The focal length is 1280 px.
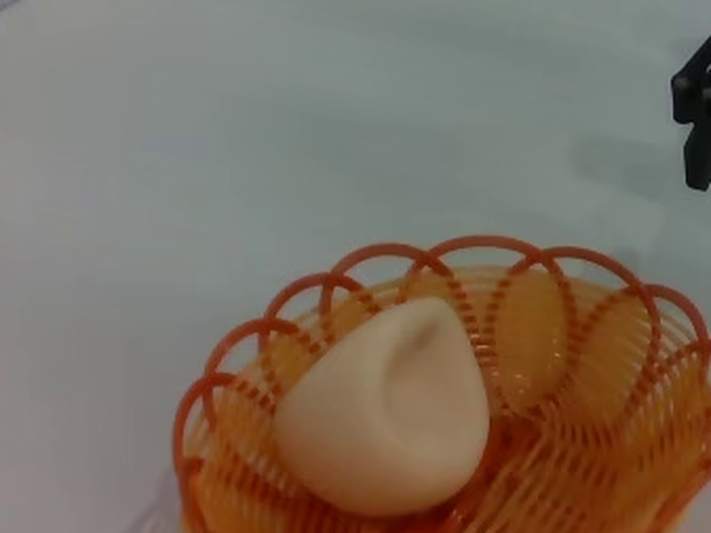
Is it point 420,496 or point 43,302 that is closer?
point 420,496

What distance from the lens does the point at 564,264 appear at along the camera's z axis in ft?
1.608

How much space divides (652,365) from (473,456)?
7.6 cm

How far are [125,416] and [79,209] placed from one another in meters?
0.125

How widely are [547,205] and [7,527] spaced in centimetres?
26.7

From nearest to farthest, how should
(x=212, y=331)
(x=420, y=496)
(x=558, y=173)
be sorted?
(x=420, y=496)
(x=212, y=331)
(x=558, y=173)

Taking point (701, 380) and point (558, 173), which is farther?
point (558, 173)

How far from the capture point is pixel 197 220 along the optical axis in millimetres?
502

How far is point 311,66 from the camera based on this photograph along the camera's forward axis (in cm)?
63.3

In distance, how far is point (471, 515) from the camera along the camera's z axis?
1.189 feet

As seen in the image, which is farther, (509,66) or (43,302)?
(509,66)

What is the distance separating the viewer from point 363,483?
1.116 ft

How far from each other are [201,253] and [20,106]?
0.136 m

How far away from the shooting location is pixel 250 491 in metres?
0.346

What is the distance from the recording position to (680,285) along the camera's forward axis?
491mm

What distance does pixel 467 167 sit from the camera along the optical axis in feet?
1.833

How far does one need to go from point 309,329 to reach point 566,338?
8.9 cm

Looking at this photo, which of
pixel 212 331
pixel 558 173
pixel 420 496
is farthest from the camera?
pixel 558 173

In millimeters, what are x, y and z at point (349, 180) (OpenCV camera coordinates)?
(-3, -36, 540)

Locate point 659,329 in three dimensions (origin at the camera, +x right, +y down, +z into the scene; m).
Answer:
(0.096, 0.020, 0.402)

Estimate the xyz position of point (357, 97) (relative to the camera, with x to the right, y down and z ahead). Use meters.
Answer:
(0.001, -0.080, 0.608)

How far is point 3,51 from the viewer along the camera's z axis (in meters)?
0.607
